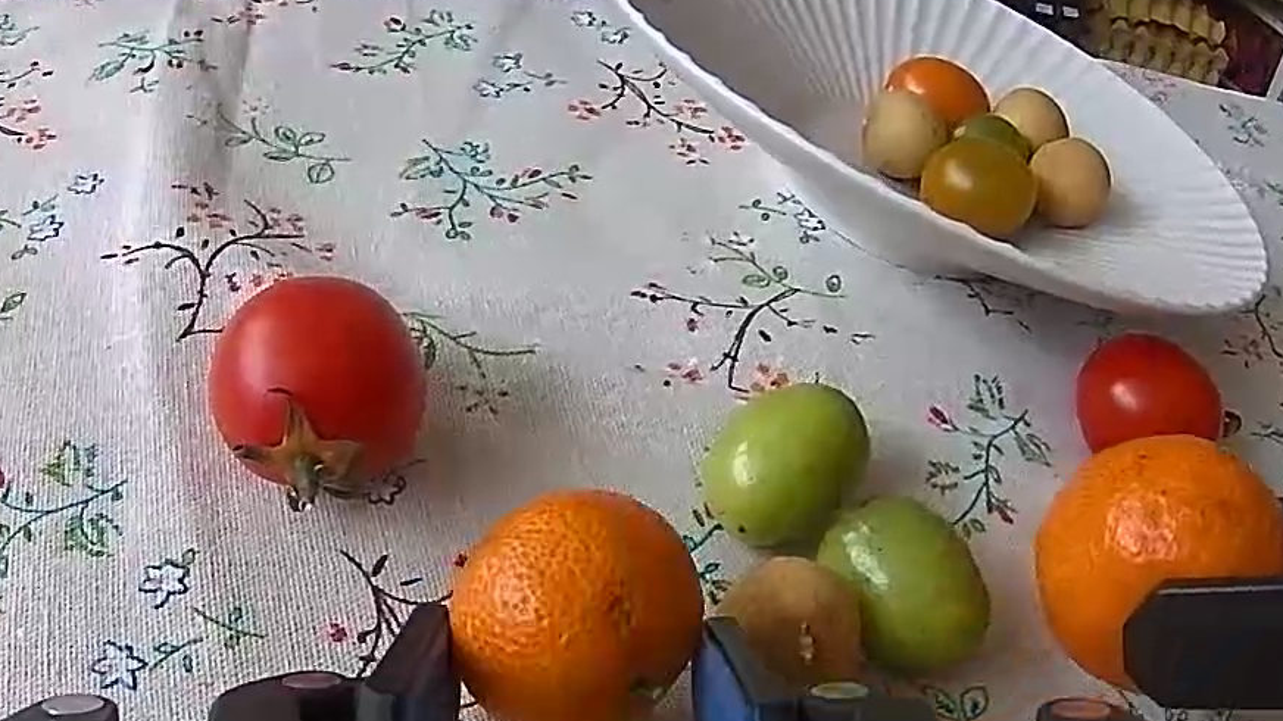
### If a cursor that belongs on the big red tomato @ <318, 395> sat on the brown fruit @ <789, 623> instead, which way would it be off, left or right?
right

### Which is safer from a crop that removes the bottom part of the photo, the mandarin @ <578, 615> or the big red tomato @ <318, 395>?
the big red tomato

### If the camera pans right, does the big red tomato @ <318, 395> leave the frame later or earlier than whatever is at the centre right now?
earlier

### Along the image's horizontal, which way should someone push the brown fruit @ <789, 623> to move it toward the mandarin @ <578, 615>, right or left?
left

